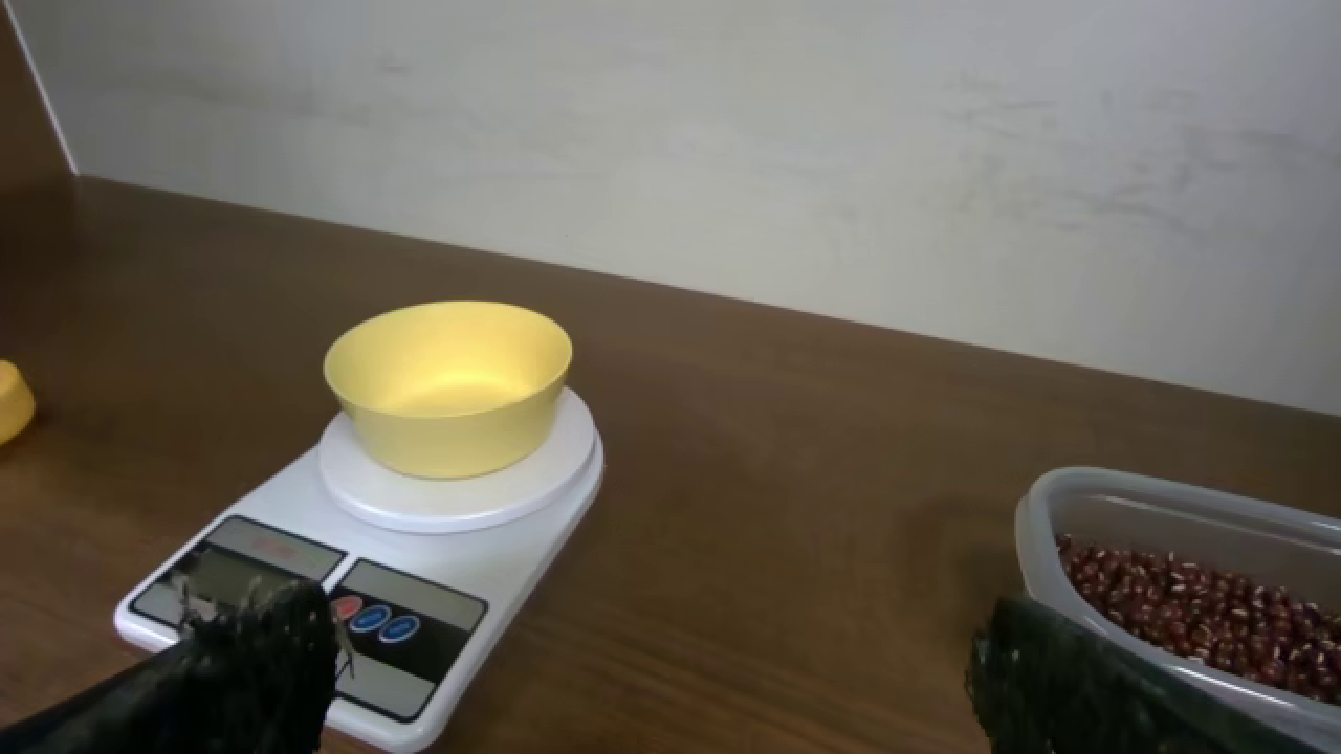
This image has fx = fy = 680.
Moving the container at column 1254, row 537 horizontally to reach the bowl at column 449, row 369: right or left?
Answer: left
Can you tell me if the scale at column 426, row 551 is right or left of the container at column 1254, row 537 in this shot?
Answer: left
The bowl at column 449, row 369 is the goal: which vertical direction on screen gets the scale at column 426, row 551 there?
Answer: up
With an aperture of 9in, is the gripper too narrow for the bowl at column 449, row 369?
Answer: No
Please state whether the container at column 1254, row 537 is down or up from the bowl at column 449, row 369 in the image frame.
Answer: down
